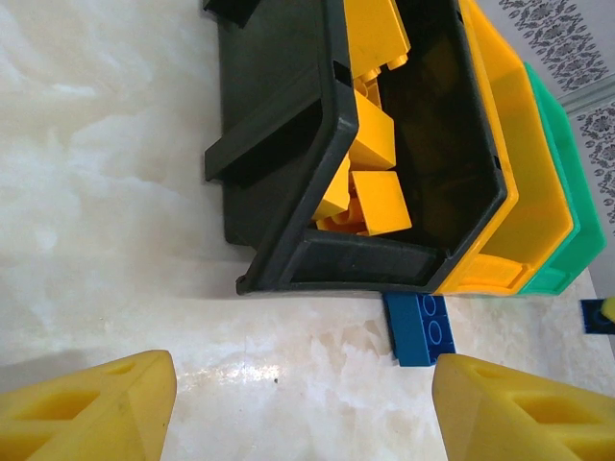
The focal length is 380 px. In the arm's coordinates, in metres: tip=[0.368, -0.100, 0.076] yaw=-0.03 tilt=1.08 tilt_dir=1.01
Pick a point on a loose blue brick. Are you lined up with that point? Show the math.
Loose blue brick: at (421, 327)
Spot straight below the gripper: (186, 377)
Gap right in the picture ≈ 0.119 m
Gap up in the picture ≈ 0.030 m
Picture right, in the arm's axes = (cos(yaw), sin(yaw)) = (cos(-0.03), sin(-0.03)) = (1.000, -0.030)
Picture up, in the arm's axes = (-sin(yaw), cos(yaw)) = (0.030, 1.000)
Move = gap right × picture right + gap up × picture up = 0.119 × (1.000, -0.030) + 0.030 × (0.030, 1.000) = (0.120, 0.026) m
Goal = tip + move = (0.368, -0.100) + (0.120, 0.026) = (0.488, -0.074) m
Length of the move = √(0.120² + 0.026²) = 0.123 m
Lined up (within 0.02 m)? 0.123 ≥ 0.02, so no
